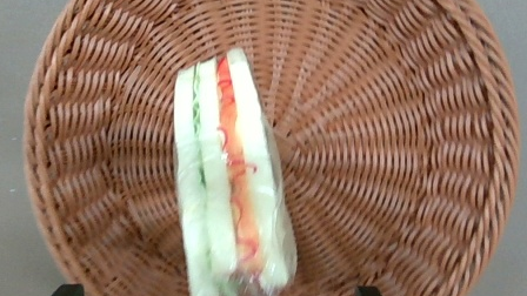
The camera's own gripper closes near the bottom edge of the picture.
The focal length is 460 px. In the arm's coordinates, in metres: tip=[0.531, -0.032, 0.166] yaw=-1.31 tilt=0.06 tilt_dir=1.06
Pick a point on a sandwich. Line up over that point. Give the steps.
Sandwich: at (232, 194)
Where the gripper would land: (234, 248)
Offset right in the picture ~ -0.002 m
Offset up in the picture ~ 0.021 m
Picture right, in the arm's axes = (cos(yaw), sin(yaw)) = (cos(-1.31), sin(-1.31)) = (0.258, -0.966)
Picture up, in the arm's axes = (-sin(yaw), cos(yaw)) = (0.966, 0.258)
Move = offset right * picture right + offset up * picture up = -0.002 * (0.258, -0.966) + 0.021 * (0.966, 0.258) = (0.020, 0.007) m
New position = tip + move = (0.531, -0.032) + (0.020, 0.007) = (0.551, -0.025) m
Distance to move = sqrt(0.020**2 + 0.007**2) = 0.021 m
Already lined up (within 0.02 m)? 0.021 >= 0.02, so no
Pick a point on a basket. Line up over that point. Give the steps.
Basket: at (407, 154)
Where the gripper would land: (234, 248)
Offset right in the picture ~ 0.108 m
Offset up in the picture ~ 0.027 m
Picture right, in the arm's axes = (cos(yaw), sin(yaw)) = (cos(-1.31), sin(-1.31)) = (0.258, -0.966)
Picture up, in the arm's axes = (-sin(yaw), cos(yaw)) = (0.966, 0.258)
Move = offset right * picture right + offset up * picture up = 0.108 * (0.258, -0.966) + 0.027 * (0.966, 0.258) = (0.054, -0.097) m
New position = tip + move = (0.531, -0.032) + (0.054, -0.097) = (0.585, -0.129) m
Distance to move = sqrt(0.054**2 + (-0.097)**2) = 0.111 m
Already lined up (within 0.02 m)? 0.111 >= 0.02, so no
